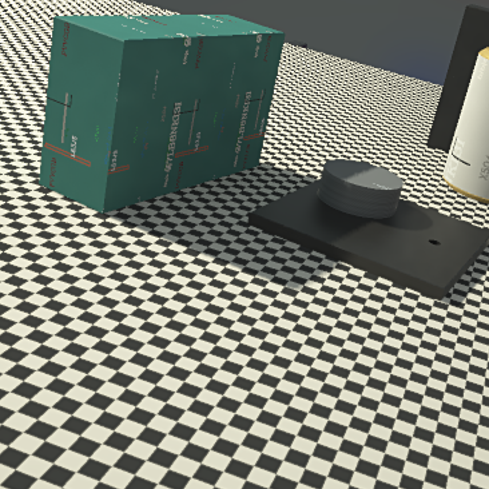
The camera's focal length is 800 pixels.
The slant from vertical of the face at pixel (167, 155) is 0 deg.
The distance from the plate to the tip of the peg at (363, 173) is 2.0 centimeters.
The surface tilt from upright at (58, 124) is 0 deg.
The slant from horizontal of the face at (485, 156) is 90 deg.
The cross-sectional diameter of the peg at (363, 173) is 5.4 centimeters.
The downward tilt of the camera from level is 24 deg.
